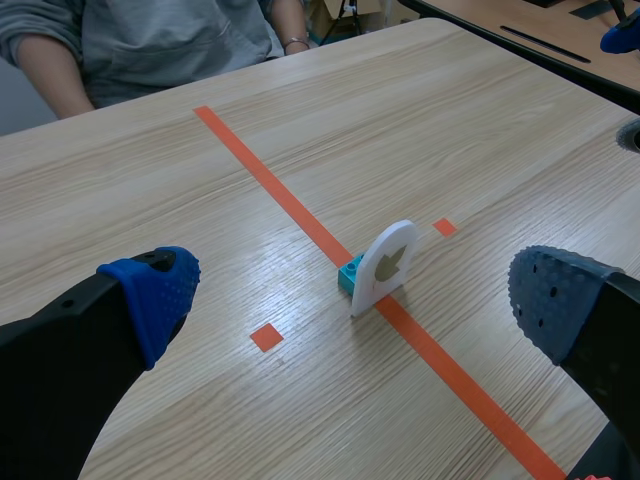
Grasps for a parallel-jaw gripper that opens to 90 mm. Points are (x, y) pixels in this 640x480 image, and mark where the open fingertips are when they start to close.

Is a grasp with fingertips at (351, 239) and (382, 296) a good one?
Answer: Yes

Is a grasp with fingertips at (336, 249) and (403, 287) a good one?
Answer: Yes

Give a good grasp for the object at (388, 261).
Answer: [[346, 278], [424, 235]]

